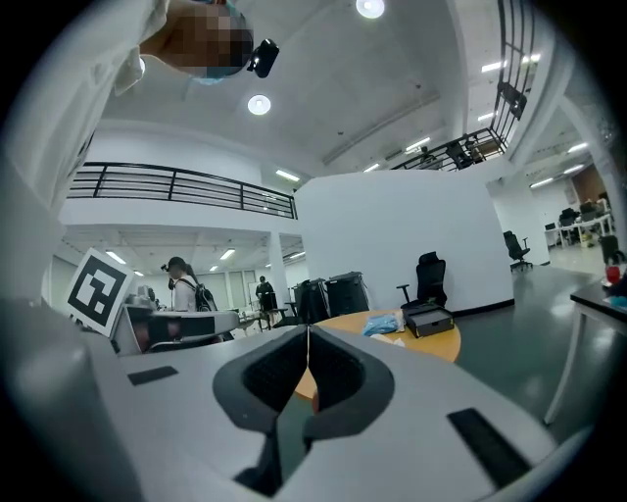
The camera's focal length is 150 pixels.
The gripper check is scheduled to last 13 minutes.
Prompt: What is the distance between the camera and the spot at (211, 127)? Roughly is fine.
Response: 2.9m

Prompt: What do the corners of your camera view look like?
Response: Dark, almost black

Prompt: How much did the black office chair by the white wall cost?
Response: I can't tell the chair's price from this photo.

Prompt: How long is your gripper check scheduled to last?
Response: The gripper check is scheduled to last 13 minutes.

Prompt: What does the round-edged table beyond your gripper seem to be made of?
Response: Wood or wood-look board

